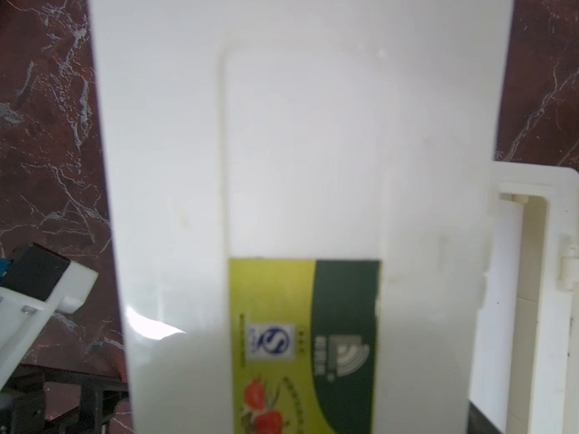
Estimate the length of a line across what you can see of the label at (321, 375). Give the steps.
Actual size: about 2.9 cm
Endpoints: (233, 375), (374, 375)
Size in the image = 374 - 233 = 141 px
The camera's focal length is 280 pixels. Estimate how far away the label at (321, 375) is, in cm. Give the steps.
Distance = focal length * actual size / size in the image = 280 * 2.9 / 141 = 5.8 cm
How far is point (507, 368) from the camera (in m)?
0.199
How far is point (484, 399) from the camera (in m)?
0.193
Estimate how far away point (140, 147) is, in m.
0.052
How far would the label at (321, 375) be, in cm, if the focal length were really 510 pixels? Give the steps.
Distance = focal length * actual size / size in the image = 510 * 2.9 / 141 = 10.5 cm
